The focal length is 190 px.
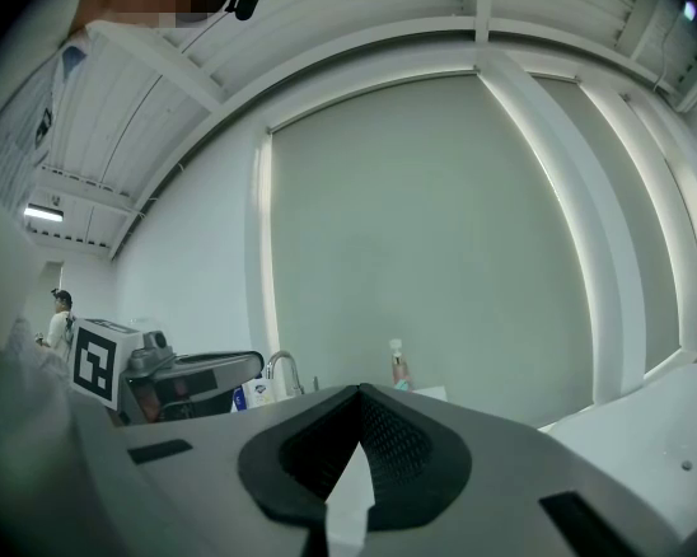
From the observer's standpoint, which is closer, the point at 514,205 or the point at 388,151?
the point at 514,205

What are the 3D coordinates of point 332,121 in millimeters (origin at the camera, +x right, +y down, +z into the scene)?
(-118, -1050, 1097)

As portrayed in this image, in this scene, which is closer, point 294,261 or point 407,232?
point 407,232

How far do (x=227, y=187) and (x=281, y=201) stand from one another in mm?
400

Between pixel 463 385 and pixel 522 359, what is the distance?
0.284 m

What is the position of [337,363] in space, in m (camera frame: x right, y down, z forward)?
(-0.054, 0.399, 0.857)

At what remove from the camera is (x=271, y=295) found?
3.332 feet

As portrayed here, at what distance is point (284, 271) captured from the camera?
3.376 ft

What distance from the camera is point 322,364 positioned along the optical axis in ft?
2.891

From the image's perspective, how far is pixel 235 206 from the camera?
101.2 centimetres

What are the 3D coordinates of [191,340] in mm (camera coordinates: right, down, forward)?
(-1016, 379, 1017)

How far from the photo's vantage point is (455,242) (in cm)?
76.4

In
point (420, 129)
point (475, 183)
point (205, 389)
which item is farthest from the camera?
point (420, 129)

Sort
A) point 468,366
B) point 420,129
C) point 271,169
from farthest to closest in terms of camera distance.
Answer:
point 271,169 > point 420,129 > point 468,366

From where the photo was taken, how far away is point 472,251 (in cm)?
73.4

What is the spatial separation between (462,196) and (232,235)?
119.4 centimetres

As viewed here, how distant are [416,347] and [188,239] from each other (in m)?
1.614

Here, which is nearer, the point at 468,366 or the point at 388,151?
the point at 468,366

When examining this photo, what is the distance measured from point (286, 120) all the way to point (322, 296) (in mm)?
1357

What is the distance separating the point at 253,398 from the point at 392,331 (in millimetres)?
644

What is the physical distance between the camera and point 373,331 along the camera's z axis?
825mm

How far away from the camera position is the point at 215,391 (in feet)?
0.461

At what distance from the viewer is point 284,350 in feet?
3.146
